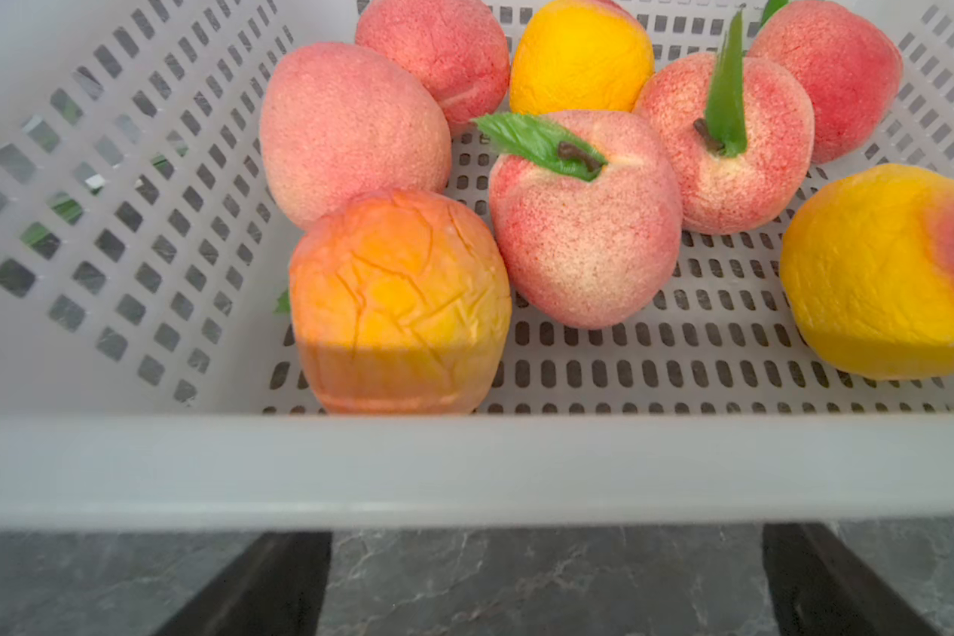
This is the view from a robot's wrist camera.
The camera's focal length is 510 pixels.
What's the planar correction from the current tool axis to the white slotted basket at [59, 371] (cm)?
11.4 cm left, 1.0 cm up
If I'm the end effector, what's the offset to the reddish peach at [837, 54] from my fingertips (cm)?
12.6 cm right, 5.9 cm up, 17.0 cm forward
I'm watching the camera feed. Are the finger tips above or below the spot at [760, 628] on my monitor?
above
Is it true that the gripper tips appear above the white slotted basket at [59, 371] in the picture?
no
